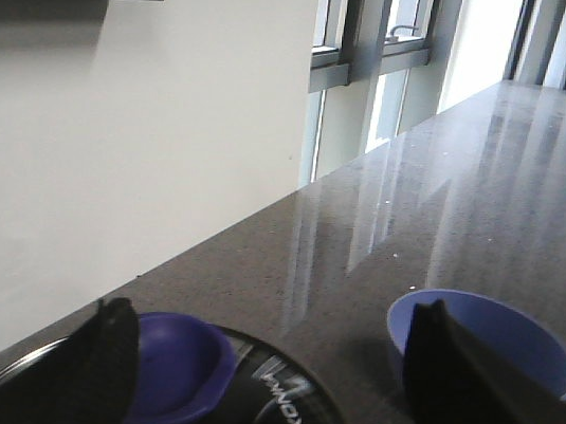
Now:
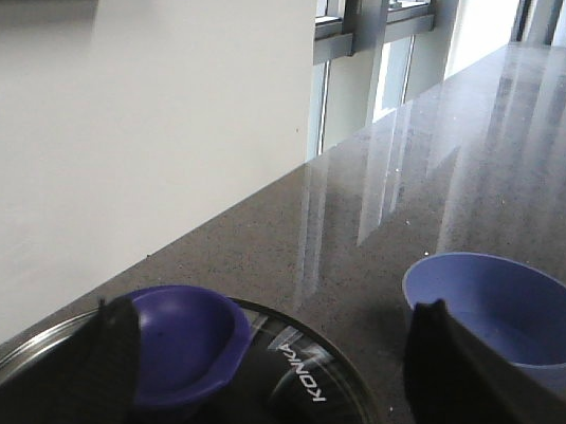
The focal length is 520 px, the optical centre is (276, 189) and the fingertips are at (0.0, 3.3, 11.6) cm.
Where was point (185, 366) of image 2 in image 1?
[172, 392]
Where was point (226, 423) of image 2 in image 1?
out of view
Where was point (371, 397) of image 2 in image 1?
out of view
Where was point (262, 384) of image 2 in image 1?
[245, 412]
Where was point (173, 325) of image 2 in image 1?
[161, 352]
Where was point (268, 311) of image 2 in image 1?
[253, 340]
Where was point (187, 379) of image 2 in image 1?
[174, 404]
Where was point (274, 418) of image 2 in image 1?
out of view
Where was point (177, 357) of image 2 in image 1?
[164, 384]
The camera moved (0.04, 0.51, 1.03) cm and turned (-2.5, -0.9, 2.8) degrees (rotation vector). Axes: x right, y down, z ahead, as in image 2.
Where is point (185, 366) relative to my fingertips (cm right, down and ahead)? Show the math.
Same point in image 1: (172, 392)
Lens distortion: small
Corrected for the turn = (172, 392) rotated by (2.5, 0.9, -2.8) degrees = (191, 370)
Parallax in x = 191 − 185 = 6 px, too small to triangulate
Estimated depth ≈ 18.5 cm
Right of the camera = (x − centre x) × depth / focal length = (185 − 276) × 18.5 / 520 = -3.2 cm
Down from the camera = (y − centre y) × depth / focal length = (366 − 189) × 18.5 / 520 = 6.3 cm
Offset = (right, down, depth) − fingertips = (-3.2, 6.3, 18.5) − (0.0, 3.3, 11.6) = (-3.2, 3.0, 6.9) cm
Would closing now pinch that exact spot? no
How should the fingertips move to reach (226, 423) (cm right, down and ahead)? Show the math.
Same point in image 1: out of view, so can't triangulate
Estimated depth ≈ 19.7 cm
Right of the camera = (x − centre x) × depth / focal length = (226 − 276) × 19.7 / 520 = -1.9 cm
Down from the camera = (y − centre y) × depth / focal length = (423 − 189) × 19.7 / 520 = 8.9 cm
Offset = (right, down, depth) − fingertips = (-1.9, 8.9, 19.7) − (0.0, 3.3, 11.6) = (-1.9, 5.6, 8.1) cm
Would closing now pinch that exact spot? no
